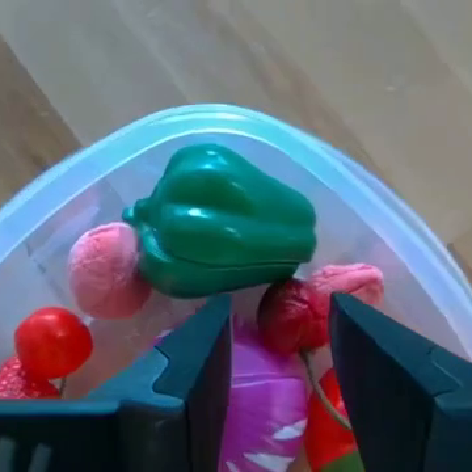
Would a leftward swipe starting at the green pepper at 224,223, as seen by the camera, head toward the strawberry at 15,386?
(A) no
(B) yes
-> (B) yes
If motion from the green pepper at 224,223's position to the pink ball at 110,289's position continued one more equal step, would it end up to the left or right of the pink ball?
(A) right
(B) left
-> (B) left
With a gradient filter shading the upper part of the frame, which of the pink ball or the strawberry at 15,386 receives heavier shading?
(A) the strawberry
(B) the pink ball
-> (B) the pink ball
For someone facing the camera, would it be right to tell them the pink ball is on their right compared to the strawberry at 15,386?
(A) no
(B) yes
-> (A) no
